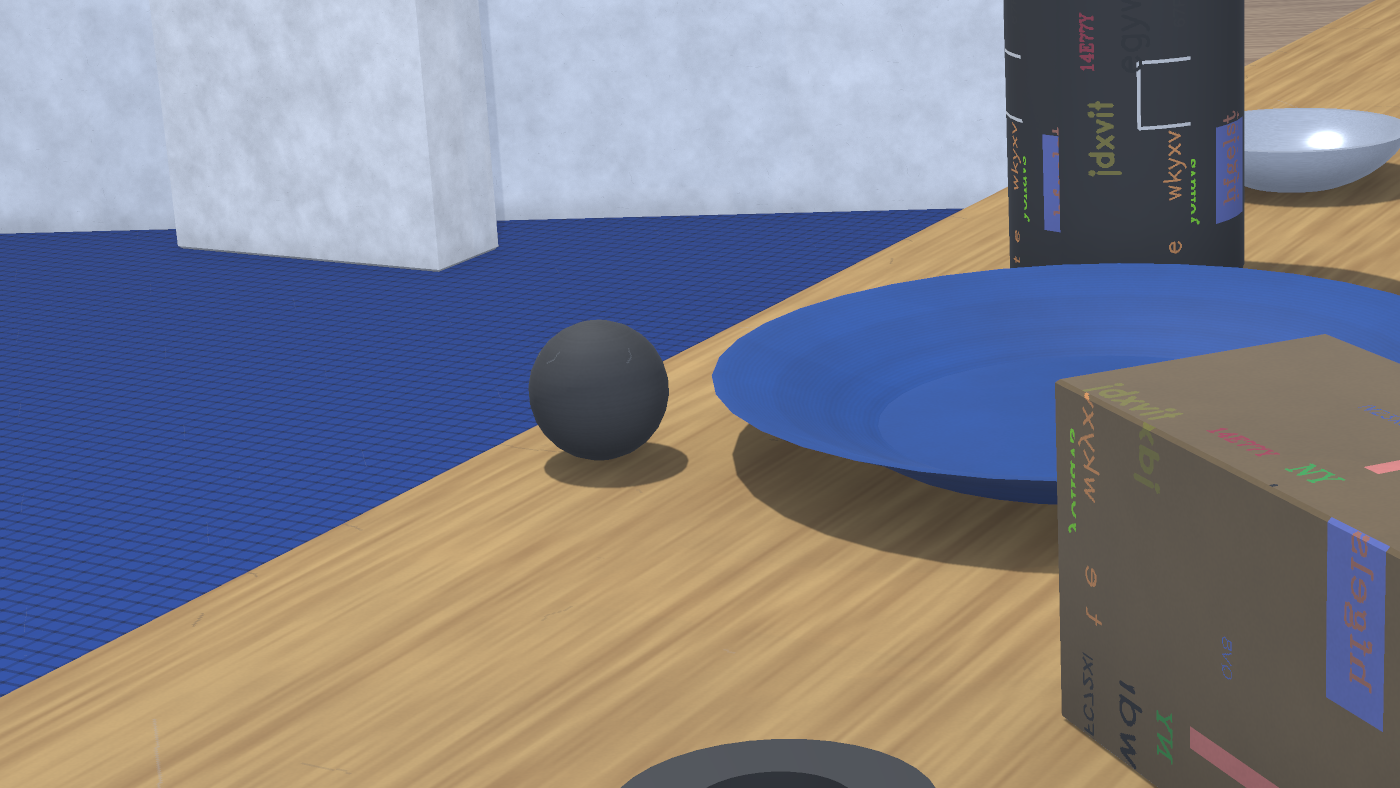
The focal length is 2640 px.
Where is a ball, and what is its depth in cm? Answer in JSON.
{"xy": [598, 390], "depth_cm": 73.1}
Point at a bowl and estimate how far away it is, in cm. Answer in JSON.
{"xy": [1315, 136], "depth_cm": 107.2}
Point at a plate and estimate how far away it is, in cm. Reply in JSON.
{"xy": [1006, 356], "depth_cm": 81.3}
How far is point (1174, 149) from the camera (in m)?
0.86
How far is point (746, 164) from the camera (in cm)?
393.7
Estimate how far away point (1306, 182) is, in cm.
101.2
